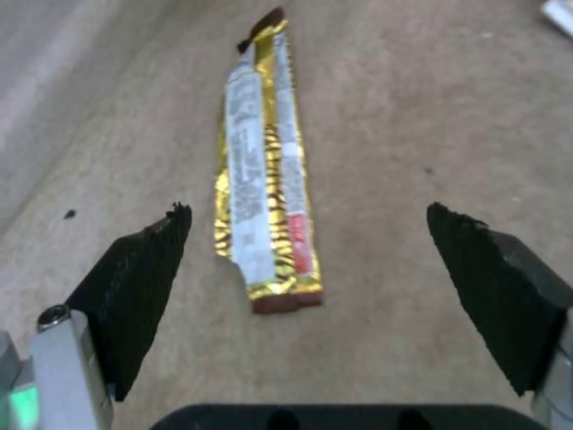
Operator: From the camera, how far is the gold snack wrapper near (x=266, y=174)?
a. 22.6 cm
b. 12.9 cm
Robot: a. 22.6 cm
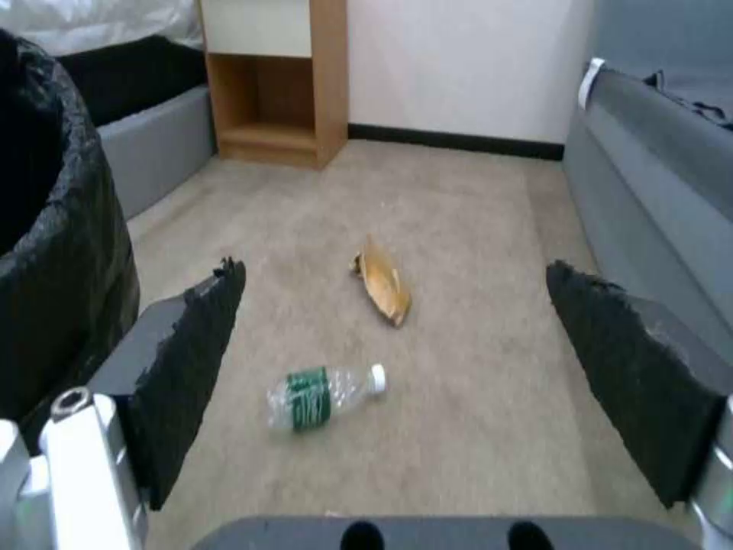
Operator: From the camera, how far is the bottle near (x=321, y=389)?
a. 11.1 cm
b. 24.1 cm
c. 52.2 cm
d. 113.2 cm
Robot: c. 52.2 cm
